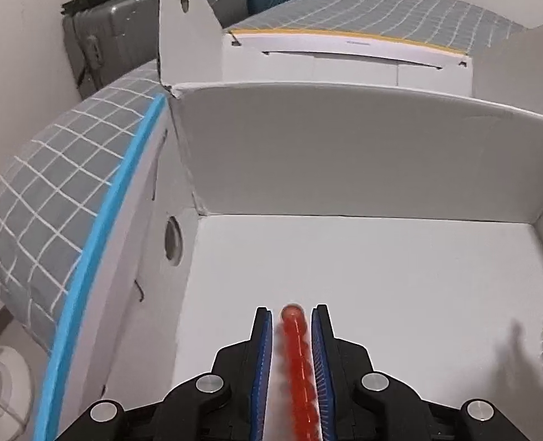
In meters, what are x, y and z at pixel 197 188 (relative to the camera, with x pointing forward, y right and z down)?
(0.262, -0.057, -0.025)

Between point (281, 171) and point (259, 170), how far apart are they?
0.053 ft

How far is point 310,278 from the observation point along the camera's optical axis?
244 mm

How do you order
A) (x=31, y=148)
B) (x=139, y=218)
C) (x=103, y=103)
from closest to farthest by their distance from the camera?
(x=139, y=218) < (x=31, y=148) < (x=103, y=103)

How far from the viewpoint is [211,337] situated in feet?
0.713

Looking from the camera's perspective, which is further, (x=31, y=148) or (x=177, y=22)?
(x=31, y=148)

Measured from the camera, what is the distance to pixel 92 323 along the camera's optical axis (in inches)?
4.53

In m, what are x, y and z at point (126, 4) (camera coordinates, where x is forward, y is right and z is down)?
(0.543, -0.295, -0.434)

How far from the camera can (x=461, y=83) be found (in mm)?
392

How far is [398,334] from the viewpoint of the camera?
0.212 metres

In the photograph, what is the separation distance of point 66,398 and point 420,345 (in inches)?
8.22

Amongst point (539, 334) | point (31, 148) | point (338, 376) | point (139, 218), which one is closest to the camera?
point (338, 376)

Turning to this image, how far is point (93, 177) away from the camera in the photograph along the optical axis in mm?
326

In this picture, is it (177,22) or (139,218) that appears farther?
(177,22)

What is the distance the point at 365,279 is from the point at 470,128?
0.441ft

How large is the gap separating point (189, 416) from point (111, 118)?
0.423 metres

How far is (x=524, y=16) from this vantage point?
76.3 cm

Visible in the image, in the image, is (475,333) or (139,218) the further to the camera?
(475,333)

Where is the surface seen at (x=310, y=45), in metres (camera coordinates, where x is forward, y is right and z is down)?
(0.394, 0.047, -0.222)

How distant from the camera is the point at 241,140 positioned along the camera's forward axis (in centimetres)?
22.8

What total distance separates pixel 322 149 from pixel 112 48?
1.933ft

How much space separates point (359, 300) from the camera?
0.231 m
